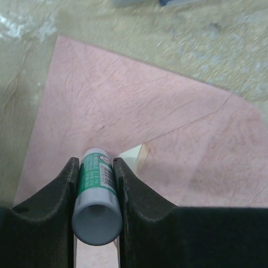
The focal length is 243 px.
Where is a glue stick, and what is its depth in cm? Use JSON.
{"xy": [97, 167], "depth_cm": 12.4}
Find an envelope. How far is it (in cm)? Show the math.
Location: (171, 128)
Edges: (36, 119), (263, 123)
Size in pixels = √((263 - 36)² + (123 - 119)²) = 227 px
Actual size ≈ 14.4 cm
Depth = focal length × actual size / size in pixels = 243 × 14.4 / 227 = 15.4 cm
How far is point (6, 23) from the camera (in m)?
0.150
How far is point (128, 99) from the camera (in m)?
0.153
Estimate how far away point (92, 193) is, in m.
0.098
